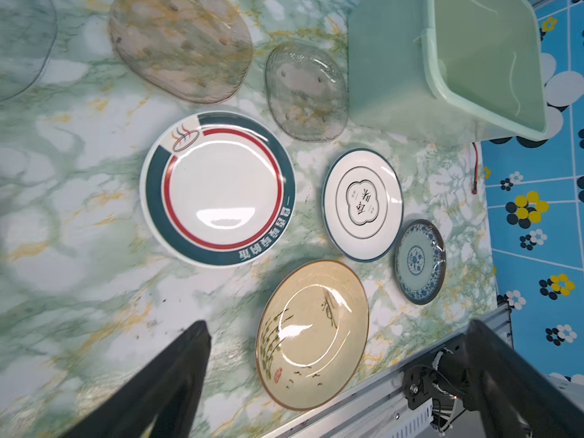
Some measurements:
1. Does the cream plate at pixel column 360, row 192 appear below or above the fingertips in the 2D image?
above
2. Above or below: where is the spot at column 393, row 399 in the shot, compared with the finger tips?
below
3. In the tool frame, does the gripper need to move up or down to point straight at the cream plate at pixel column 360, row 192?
down
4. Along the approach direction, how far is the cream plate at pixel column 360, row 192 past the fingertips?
14.6 inches
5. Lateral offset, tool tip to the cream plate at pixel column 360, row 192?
right by 2.1 inches
